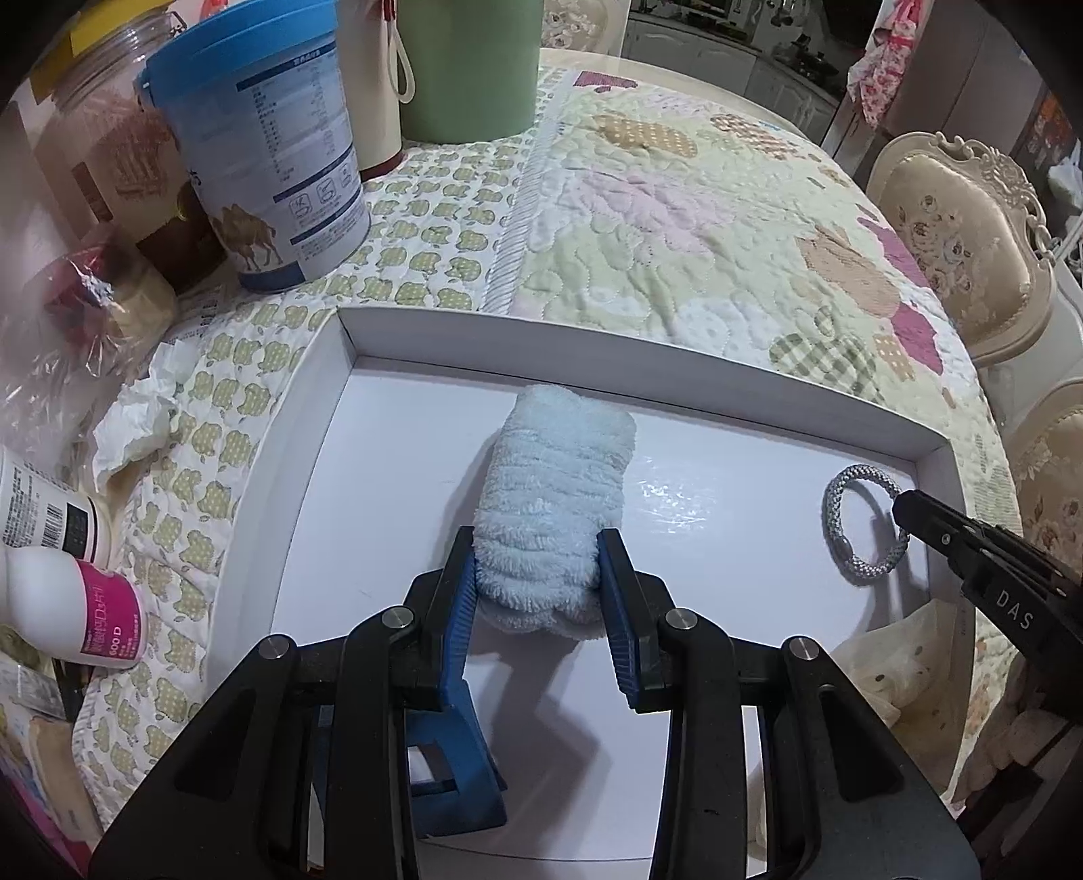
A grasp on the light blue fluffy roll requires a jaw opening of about 1.7 inches.
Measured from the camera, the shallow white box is 6.4 inches away.
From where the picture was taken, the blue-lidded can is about 5.3 inches away.
